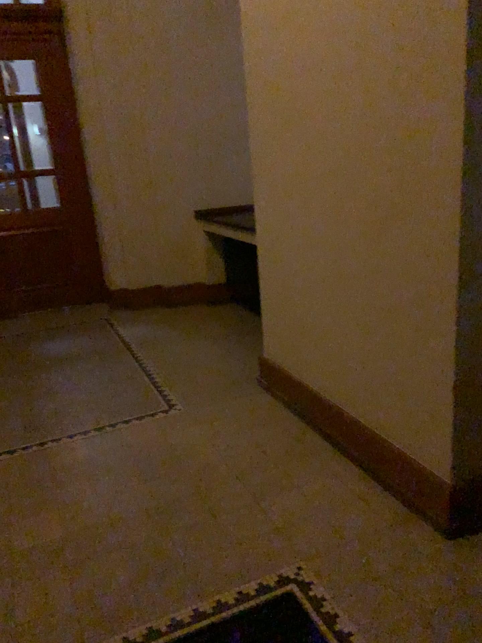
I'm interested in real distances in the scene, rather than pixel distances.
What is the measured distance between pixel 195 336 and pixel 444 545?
111 inches

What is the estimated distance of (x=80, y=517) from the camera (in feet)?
7.64

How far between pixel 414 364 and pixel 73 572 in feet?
5.03

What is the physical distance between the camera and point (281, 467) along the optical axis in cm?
259

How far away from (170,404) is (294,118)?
1815 millimetres

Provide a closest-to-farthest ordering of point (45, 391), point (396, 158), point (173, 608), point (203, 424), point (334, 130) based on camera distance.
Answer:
1. point (173, 608)
2. point (396, 158)
3. point (334, 130)
4. point (203, 424)
5. point (45, 391)

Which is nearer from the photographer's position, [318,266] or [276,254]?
[318,266]

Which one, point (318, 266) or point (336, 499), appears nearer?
point (336, 499)

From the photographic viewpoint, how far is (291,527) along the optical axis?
216 cm

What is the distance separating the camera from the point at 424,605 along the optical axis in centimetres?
177

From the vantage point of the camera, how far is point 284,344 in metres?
3.24

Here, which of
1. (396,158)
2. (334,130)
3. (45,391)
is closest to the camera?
(396,158)

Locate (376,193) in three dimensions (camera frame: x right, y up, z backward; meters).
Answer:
(0.54, 0.48, -2.13)

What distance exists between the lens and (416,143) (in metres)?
1.87

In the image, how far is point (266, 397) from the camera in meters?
3.34

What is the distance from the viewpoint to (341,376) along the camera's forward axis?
2.66m

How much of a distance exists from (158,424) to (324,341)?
1.09 meters

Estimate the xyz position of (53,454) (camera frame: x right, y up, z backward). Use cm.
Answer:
(-100, -75, -286)

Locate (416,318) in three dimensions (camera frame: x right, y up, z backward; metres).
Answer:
(0.68, -0.02, -2.05)

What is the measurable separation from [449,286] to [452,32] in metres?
0.80

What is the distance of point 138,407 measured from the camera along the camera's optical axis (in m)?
3.33

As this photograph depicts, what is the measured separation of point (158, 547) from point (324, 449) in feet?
3.28

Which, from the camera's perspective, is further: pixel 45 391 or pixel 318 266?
pixel 45 391
